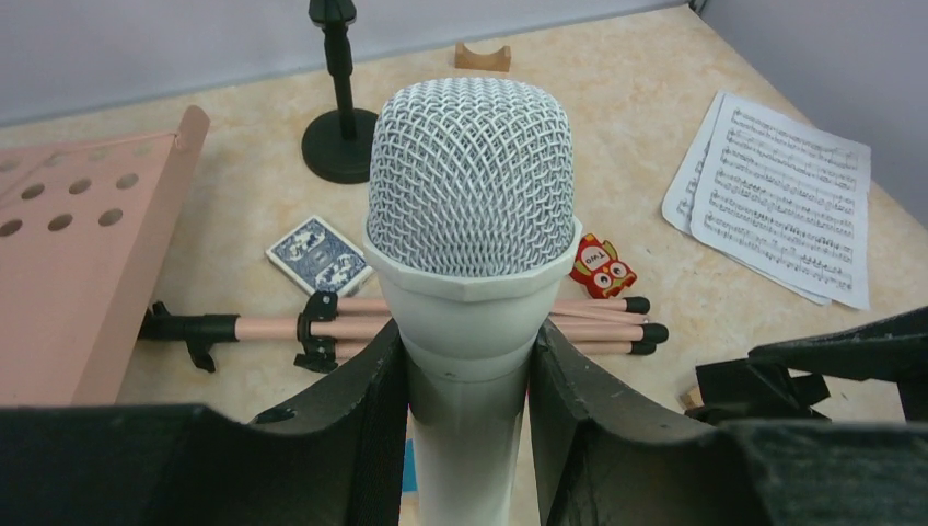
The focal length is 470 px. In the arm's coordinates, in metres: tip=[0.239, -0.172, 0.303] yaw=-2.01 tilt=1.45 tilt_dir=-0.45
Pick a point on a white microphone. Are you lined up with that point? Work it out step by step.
White microphone: at (472, 230)
Spot straight below the gripper: (471, 324)
Gap right in the image ~ -0.007 m
Gap up in the image ~ -0.013 m, ignoring height (the point only appears above the landing spot because of the viewpoint)
Image right, in the arm's axes = (cos(yaw), sin(yaw)) = (cos(-2.01), sin(-2.01)) = (-0.425, -0.905)
Image up, in the arm's axes = (-sin(yaw), cos(yaw)) = (0.905, -0.425)
Move = gap right * image right + gap up * image up = -0.007 * (-0.425, -0.905) + (-0.013) * (0.905, -0.425) = (-0.009, 0.012) m
Goal = tip + move = (0.239, -0.172) + (-0.009, 0.012) = (0.230, -0.160) m
Distance to move = sqrt((-0.009)**2 + 0.012**2) = 0.015 m
Lined up (within 0.02 m)? 0.015 < 0.02, so yes
